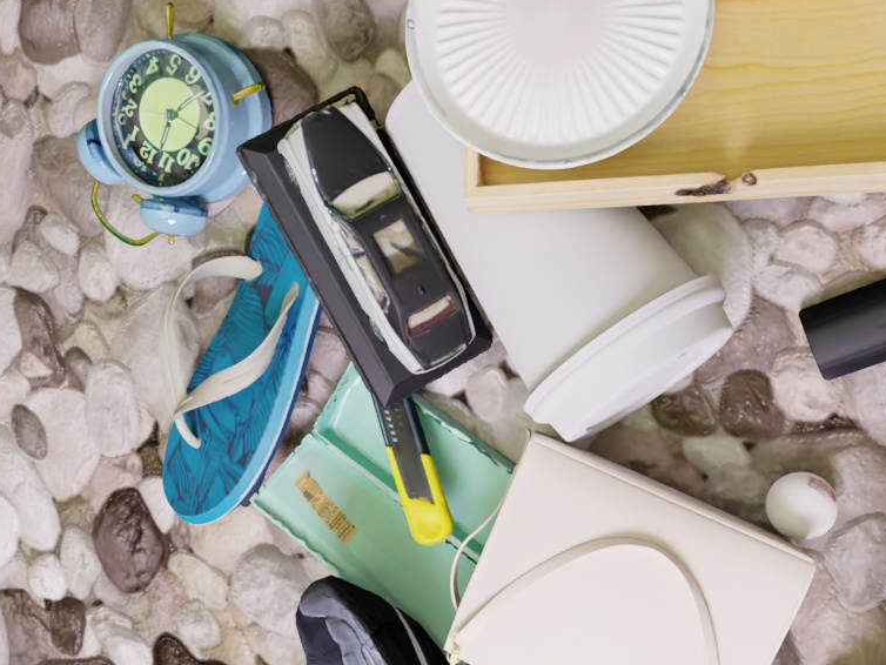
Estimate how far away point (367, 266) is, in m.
0.626
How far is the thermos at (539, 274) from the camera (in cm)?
63.7
